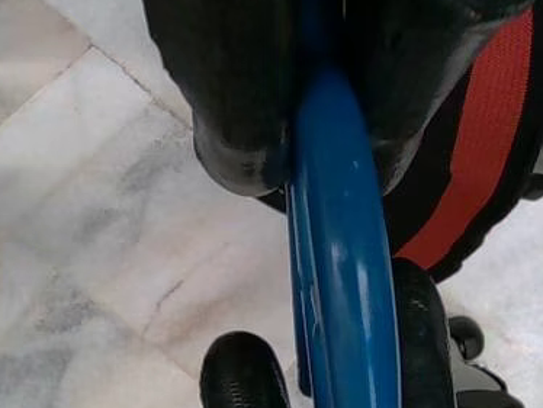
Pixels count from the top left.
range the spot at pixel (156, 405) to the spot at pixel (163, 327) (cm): 11.7
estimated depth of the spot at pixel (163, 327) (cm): 81.7
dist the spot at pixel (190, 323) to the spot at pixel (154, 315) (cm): 5.3
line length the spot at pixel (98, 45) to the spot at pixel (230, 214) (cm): 29.9
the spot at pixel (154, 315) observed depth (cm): 81.7
